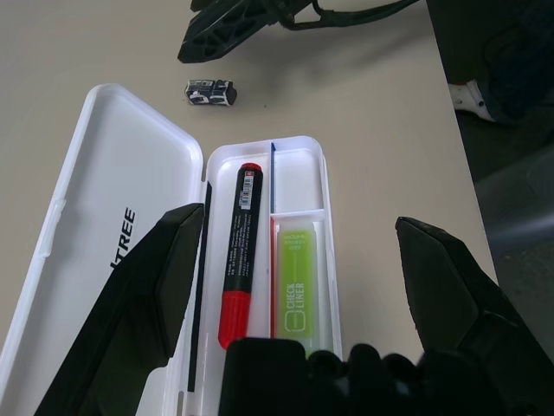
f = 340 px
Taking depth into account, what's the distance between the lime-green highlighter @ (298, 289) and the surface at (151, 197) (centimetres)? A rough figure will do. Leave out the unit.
10

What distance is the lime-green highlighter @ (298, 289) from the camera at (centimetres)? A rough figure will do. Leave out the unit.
20

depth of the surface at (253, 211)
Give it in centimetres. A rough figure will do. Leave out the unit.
22

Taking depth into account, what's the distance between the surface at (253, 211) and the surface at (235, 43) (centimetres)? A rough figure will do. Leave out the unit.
14

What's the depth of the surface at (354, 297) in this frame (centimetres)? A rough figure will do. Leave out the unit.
20

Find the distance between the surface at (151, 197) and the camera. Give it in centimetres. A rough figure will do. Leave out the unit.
21

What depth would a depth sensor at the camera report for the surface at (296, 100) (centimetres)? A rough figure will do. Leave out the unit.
28

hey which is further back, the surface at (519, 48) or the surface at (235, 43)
surface at (519, 48)

